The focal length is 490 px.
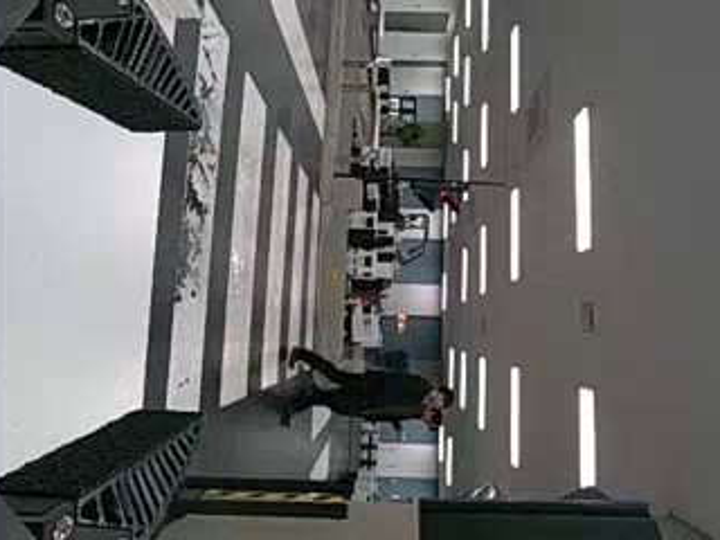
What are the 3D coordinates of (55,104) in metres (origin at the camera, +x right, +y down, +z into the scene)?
(-0.285, -0.155, 0.468)

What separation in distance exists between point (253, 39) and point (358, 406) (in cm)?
456.2

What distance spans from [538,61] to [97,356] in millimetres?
6273

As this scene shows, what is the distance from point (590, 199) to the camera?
4033 millimetres

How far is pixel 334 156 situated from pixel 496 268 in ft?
10.271

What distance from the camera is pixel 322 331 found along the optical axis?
696.8cm

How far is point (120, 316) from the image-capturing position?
58.4cm

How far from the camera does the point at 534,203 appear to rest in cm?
574.7

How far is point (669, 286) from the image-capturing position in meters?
2.807

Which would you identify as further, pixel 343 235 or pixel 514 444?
pixel 343 235

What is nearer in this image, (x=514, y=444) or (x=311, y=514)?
(x=311, y=514)

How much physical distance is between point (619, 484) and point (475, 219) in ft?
21.635

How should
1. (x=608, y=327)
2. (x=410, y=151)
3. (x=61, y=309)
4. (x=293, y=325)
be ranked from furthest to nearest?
(x=410, y=151) > (x=293, y=325) > (x=608, y=327) > (x=61, y=309)

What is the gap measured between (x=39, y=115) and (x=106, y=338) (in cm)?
24.2

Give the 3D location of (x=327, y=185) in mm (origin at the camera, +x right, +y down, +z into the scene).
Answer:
(-433, -1154, 6702)

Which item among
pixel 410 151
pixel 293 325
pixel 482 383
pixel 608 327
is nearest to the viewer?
pixel 608 327

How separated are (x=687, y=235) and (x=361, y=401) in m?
4.584

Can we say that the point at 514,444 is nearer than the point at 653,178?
No

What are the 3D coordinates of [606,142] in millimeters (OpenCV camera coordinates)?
(1953, -1008, 3756)

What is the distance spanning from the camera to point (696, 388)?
8.264 feet

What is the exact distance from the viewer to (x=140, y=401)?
63.6cm

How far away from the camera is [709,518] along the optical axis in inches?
93.43

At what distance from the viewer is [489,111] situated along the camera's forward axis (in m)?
8.390
